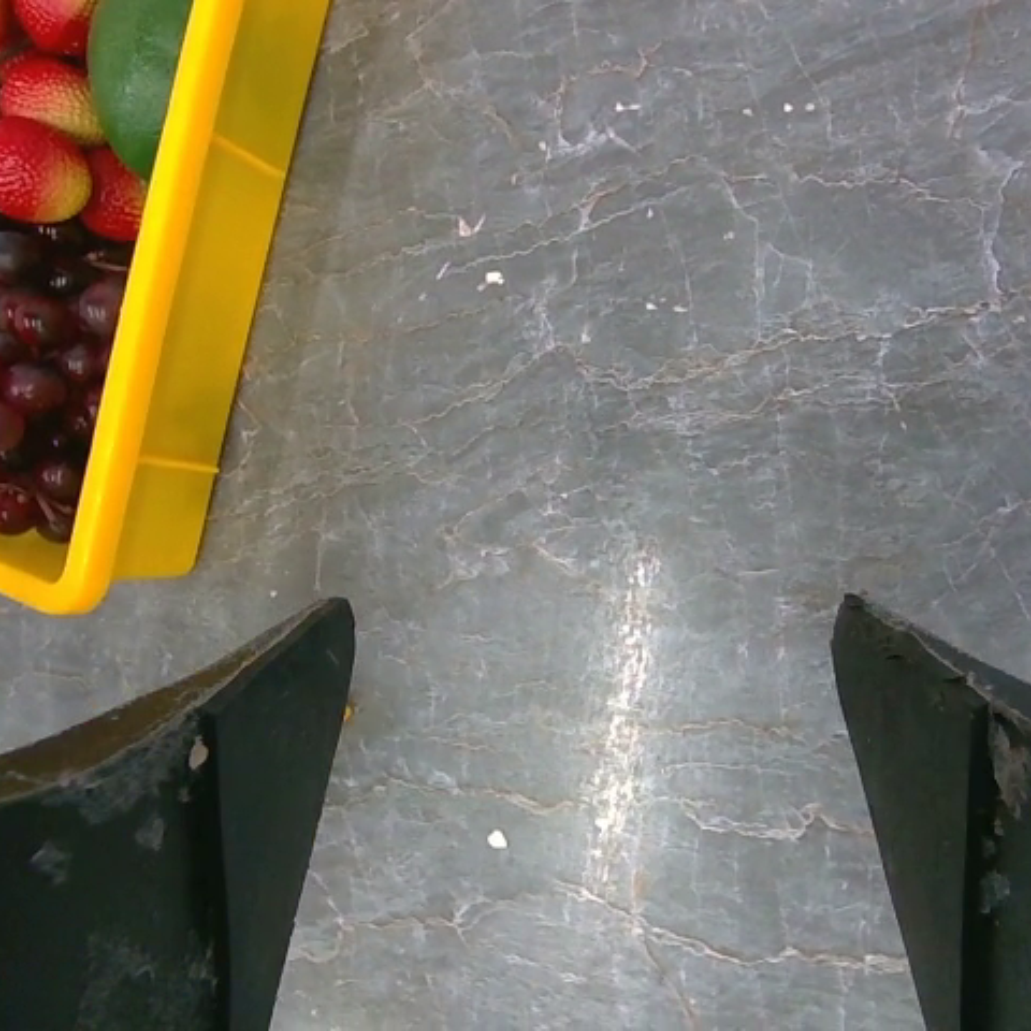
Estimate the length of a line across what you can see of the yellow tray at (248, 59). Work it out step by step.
Real span ≈ 24.6 cm
Edges: (22, 599), (315, 59)
Apparent span = √((315 - 22)² + (599 - 59)²) = 614 px
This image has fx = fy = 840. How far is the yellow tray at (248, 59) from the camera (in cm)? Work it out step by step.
Depth = focal length · real span / apparent span = 840 · 24.6 / 614 = 33.7 cm
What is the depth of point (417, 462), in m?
0.320
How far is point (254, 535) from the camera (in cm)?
34.9
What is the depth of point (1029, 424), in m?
0.239
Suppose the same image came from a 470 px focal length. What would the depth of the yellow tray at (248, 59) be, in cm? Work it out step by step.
Depth = focal length · real span / apparent span = 470 · 24.6 / 614 = 18.8 cm
